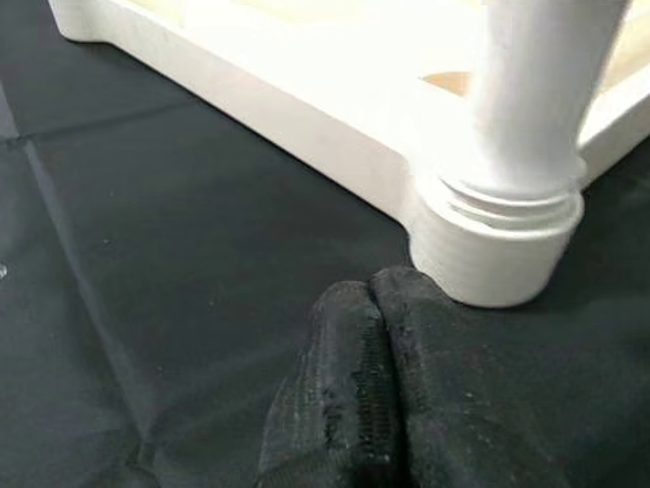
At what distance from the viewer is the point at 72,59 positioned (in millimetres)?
384

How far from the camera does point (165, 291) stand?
0.211 m

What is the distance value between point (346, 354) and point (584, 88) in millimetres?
121

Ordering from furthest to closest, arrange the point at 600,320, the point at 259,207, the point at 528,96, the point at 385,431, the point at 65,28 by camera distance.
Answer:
the point at 65,28 → the point at 259,207 → the point at 600,320 → the point at 528,96 → the point at 385,431

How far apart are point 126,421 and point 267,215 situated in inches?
4.36

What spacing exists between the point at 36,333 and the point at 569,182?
191 millimetres

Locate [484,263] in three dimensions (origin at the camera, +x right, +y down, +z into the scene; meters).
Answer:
(0.055, 0.007, 0.184)

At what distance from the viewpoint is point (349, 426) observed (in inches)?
2.37

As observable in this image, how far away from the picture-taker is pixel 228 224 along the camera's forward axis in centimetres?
24.3

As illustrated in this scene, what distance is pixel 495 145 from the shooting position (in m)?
0.167

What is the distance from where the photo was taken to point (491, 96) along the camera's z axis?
0.520 feet

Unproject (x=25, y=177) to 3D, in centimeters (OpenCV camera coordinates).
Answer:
(-14.9, -3.4, 27.2)

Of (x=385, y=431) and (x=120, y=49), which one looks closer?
(x=385, y=431)

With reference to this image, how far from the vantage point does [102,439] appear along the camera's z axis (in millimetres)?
163

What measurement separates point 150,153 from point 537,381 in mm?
220

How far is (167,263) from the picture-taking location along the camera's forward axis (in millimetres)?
224

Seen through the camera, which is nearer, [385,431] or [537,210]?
[385,431]

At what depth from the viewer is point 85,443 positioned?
0.162 metres

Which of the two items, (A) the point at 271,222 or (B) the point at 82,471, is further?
(A) the point at 271,222

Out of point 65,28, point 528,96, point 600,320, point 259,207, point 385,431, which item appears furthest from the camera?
point 65,28

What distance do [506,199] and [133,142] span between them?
0.695 ft

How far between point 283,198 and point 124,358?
10.6 centimetres

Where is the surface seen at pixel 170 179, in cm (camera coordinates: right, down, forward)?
(-7.7, -3.2, 27.1)
